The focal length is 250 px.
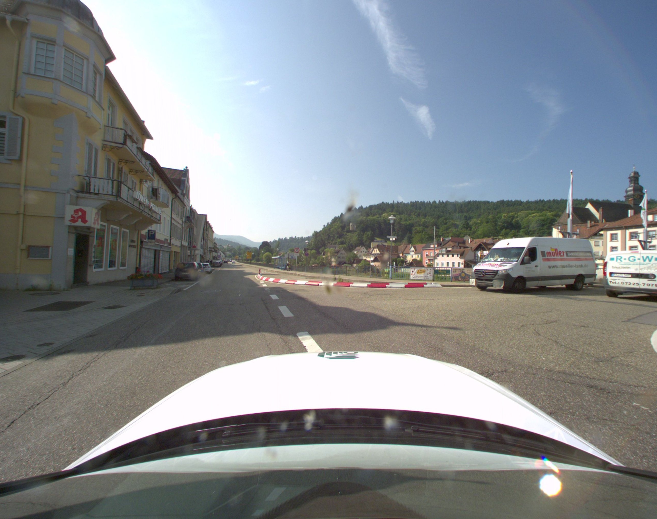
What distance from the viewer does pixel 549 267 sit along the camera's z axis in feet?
36.8

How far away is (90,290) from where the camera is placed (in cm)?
1073

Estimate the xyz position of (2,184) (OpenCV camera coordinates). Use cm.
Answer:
(-1262, -288, 993)

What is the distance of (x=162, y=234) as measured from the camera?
2584 centimetres

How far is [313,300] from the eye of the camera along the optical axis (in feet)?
29.4

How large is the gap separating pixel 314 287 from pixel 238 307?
258 inches

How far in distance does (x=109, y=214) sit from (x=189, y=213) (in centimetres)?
3575

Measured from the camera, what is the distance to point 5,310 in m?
7.03

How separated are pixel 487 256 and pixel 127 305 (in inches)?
612

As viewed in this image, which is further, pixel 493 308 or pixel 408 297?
pixel 408 297

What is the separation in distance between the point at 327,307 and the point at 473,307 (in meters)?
4.43

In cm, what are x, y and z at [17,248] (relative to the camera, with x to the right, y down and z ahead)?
(-1219, -44, 1007)

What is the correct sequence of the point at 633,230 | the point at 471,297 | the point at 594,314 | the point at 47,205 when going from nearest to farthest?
the point at 594,314
the point at 471,297
the point at 47,205
the point at 633,230

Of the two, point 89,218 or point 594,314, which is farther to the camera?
point 89,218

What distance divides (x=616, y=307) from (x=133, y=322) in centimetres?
1336

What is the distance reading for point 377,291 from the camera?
11636 mm

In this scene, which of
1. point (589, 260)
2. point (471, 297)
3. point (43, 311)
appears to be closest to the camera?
point (43, 311)

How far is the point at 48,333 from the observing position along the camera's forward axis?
5316 mm

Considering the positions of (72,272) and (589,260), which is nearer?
(72,272)

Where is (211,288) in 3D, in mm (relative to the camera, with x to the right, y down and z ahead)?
(-6441, 1556, 13850)

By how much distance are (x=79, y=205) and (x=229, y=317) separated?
10189mm

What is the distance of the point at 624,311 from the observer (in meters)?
6.62

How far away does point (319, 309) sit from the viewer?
7.30 meters
